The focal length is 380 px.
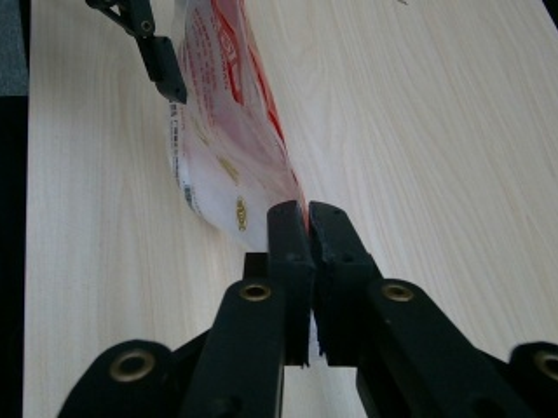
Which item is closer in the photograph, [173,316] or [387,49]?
[173,316]

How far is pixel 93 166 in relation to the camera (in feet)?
0.934

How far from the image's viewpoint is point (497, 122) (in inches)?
15.85

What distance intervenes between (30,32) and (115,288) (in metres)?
0.233

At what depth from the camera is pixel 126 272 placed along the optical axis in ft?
0.866

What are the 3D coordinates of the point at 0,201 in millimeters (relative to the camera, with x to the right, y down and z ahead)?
(-245, -7, 325)

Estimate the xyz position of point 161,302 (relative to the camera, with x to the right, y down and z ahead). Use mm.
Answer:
(-82, 65, 263)

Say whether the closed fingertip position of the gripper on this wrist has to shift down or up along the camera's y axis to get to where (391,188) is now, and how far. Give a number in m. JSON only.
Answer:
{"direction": "up", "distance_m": 0.024}

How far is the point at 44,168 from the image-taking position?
275 millimetres

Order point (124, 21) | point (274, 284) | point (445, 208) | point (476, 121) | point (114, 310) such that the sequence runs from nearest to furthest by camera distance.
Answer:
point (274, 284)
point (124, 21)
point (114, 310)
point (445, 208)
point (476, 121)

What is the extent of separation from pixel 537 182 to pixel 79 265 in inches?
16.74

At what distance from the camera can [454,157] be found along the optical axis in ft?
1.218

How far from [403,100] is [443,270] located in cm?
17.2

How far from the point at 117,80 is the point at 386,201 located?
0.826 feet

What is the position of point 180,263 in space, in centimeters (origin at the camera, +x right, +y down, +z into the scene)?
(-7.2, 4.0, 27.5)

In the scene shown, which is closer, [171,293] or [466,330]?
[171,293]

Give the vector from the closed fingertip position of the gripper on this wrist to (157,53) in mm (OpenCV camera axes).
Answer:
(-71, -90, 89)

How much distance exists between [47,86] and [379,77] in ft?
0.990

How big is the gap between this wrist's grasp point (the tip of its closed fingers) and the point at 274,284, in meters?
0.042

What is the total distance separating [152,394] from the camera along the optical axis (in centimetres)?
5.0

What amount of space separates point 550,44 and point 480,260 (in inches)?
12.71

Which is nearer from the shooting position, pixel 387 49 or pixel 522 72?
pixel 387 49

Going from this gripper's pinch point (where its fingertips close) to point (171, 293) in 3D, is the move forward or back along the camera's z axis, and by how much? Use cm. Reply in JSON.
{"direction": "forward", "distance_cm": 15.4}

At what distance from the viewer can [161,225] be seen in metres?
0.281

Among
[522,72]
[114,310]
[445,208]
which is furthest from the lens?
[522,72]

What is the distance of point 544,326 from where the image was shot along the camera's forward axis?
0.330 m

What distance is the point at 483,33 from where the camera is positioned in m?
0.447
